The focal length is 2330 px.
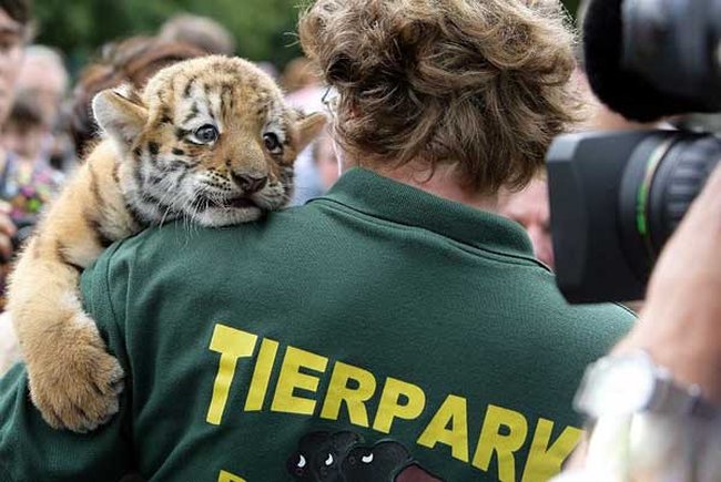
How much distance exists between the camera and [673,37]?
7.41 ft

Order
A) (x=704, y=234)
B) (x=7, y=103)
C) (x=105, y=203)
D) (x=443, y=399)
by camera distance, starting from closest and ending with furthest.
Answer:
(x=704, y=234)
(x=443, y=399)
(x=105, y=203)
(x=7, y=103)

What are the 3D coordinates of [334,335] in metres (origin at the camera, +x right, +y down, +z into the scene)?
(-0.04, 0.16, 4.00)

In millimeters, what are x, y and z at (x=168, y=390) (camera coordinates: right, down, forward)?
(-339, 264, 4103)

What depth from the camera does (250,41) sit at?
39460 millimetres

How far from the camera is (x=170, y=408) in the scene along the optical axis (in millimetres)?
4113

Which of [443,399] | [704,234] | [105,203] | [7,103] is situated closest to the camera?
[704,234]

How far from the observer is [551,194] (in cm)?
251

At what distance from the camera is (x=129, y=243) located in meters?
4.34

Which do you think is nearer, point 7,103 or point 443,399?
point 443,399

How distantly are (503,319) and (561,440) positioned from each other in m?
0.23

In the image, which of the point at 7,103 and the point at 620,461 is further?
the point at 7,103

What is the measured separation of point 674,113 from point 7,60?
6136 millimetres

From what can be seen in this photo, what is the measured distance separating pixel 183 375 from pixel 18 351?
1213 millimetres

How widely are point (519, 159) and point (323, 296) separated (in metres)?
0.55

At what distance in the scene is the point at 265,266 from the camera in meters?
4.12

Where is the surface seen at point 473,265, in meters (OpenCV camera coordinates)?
(0.20, 0.04, 4.10)

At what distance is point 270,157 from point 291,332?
827 millimetres

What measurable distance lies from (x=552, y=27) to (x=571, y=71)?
0.11m

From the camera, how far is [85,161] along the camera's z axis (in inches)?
208

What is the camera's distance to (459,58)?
166 inches

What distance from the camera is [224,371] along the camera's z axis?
4.04 meters
